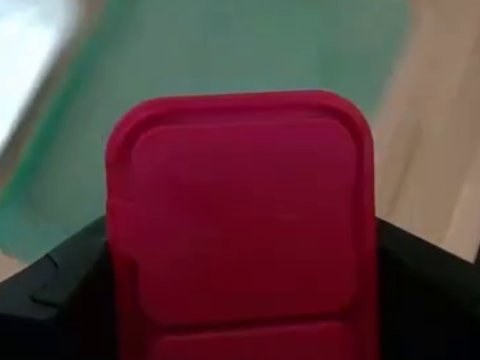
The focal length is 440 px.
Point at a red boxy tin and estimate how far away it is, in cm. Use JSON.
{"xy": [239, 227], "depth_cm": 7.4}
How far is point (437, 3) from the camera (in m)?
0.39
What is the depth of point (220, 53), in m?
0.33
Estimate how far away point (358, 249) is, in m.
0.07
